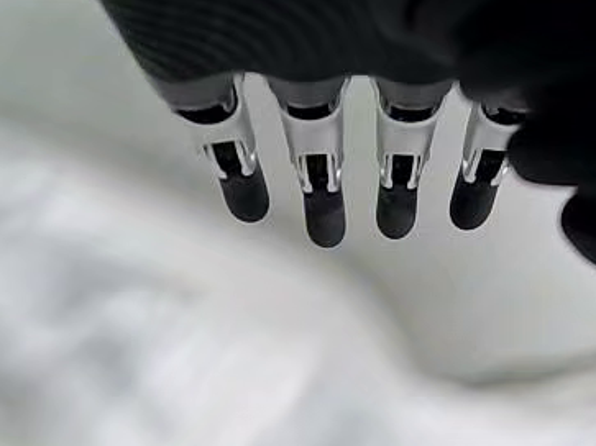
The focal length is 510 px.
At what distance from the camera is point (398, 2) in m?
0.06

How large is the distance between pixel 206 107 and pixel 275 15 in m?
0.04

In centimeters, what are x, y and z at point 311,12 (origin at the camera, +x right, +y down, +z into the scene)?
(0.2, -2.8, 7.5)

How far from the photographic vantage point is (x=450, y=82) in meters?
0.11

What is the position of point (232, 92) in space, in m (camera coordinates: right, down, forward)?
(-0.014, -0.027, 0.117)

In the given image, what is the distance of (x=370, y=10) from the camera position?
72 mm

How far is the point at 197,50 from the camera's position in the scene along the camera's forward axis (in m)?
0.09

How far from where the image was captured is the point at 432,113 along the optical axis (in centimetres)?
14.1

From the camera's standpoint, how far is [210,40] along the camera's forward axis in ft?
0.27

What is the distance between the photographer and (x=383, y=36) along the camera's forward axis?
3.01 inches

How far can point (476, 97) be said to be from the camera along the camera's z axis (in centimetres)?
6.8

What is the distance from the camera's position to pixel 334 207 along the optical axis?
0.618 ft

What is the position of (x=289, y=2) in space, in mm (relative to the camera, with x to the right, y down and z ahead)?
(-1, -29, 74)
